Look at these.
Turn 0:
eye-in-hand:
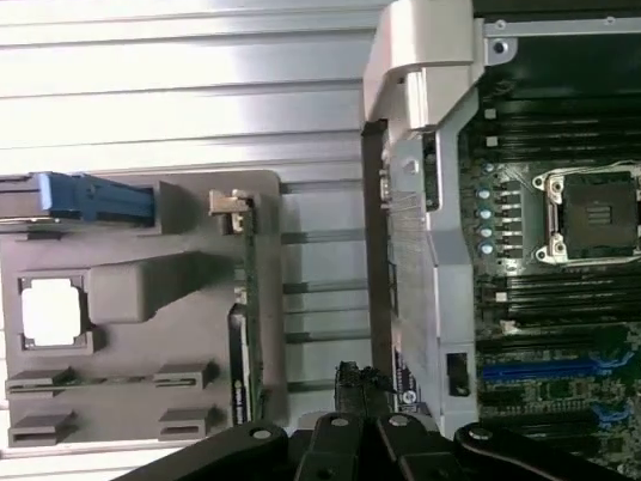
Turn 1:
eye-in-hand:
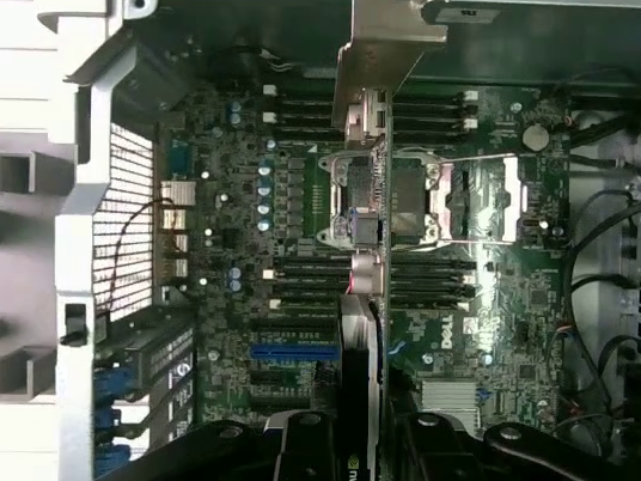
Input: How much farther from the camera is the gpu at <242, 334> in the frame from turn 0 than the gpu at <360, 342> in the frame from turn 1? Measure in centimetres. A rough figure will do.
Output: 16cm
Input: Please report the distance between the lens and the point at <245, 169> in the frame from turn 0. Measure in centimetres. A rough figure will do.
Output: 38cm
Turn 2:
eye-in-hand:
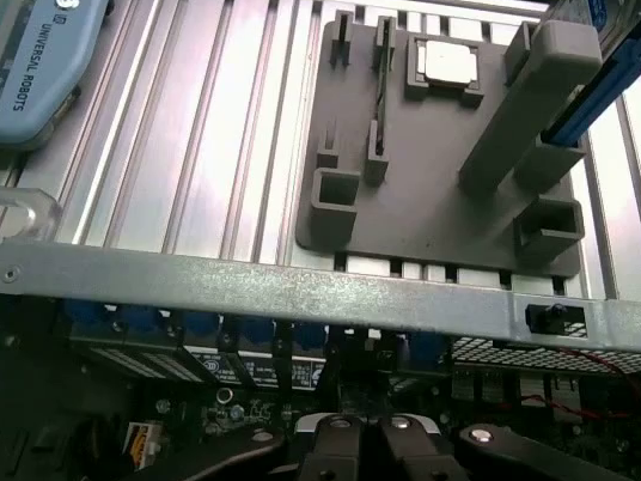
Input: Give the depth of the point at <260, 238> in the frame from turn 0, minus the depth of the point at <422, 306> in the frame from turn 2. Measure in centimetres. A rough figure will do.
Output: 23cm
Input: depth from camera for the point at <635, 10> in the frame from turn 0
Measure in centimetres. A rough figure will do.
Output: 20cm
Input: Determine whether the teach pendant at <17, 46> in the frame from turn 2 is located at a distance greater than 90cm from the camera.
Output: No
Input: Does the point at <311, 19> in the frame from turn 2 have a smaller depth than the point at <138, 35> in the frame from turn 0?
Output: No
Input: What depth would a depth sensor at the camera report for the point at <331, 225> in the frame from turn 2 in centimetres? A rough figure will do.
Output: 32cm
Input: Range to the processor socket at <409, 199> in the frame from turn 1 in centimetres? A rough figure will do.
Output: 36cm
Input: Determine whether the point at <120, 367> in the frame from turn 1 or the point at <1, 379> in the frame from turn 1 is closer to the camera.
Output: The point at <120, 367> in the frame from turn 1
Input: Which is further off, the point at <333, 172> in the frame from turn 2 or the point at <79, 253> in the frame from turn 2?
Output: The point at <333, 172> in the frame from turn 2
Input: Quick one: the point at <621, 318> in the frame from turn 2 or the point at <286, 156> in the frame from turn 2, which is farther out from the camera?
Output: The point at <286, 156> in the frame from turn 2
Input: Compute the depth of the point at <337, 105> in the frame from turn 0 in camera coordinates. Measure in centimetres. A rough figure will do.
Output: 37cm
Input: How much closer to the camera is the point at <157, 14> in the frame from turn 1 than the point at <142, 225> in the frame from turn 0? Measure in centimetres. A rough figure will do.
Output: 10cm
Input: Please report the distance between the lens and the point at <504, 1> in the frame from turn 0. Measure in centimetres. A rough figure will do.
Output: 20cm
